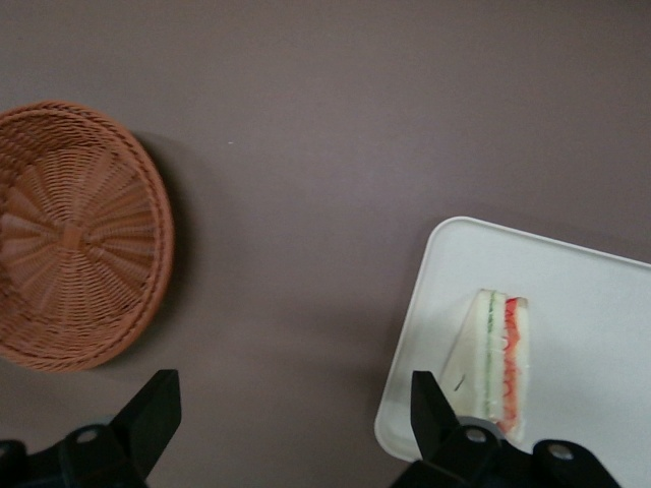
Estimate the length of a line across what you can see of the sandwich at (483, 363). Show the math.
True span ≈ 8.2 cm
Opposite edges: (447, 360), (528, 368)
Apparent span = sqrt((528 - 447)^2 + (368 - 360)^2) = 81 px
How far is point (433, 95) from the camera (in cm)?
41.0
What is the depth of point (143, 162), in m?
0.400
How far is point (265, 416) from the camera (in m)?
0.449
